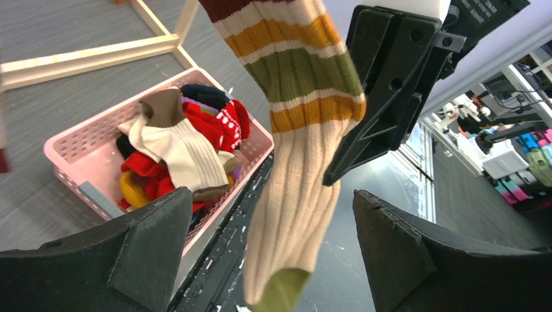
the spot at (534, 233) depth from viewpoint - 427.5 cm
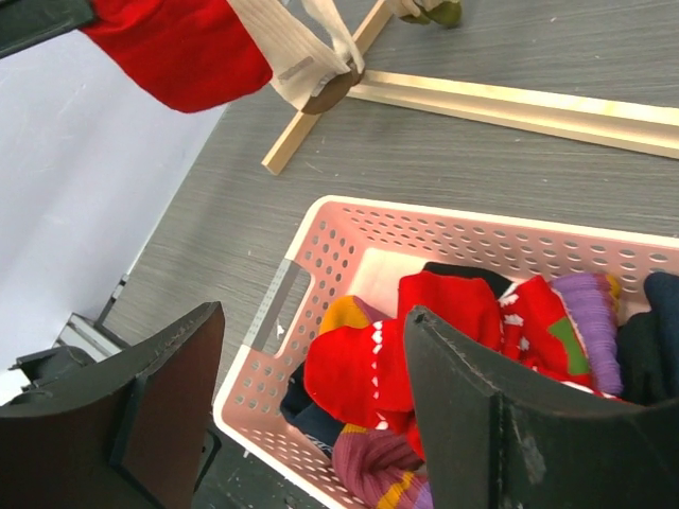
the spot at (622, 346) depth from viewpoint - 24.8 cm
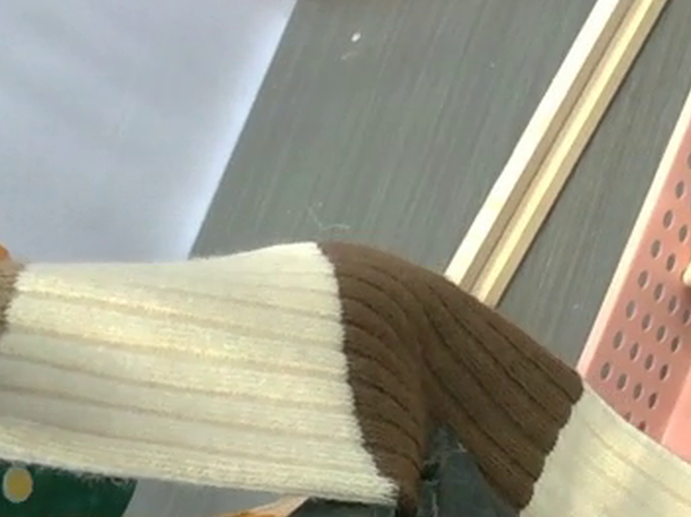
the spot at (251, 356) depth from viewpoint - 12.4 cm
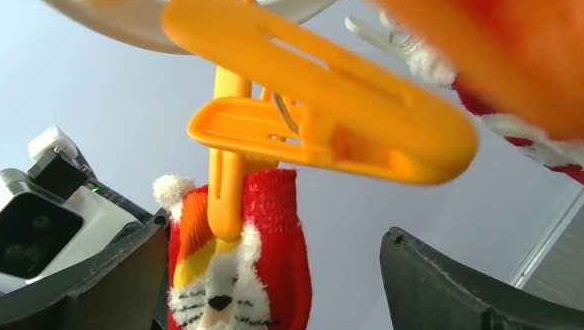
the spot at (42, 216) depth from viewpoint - 19.4 cm
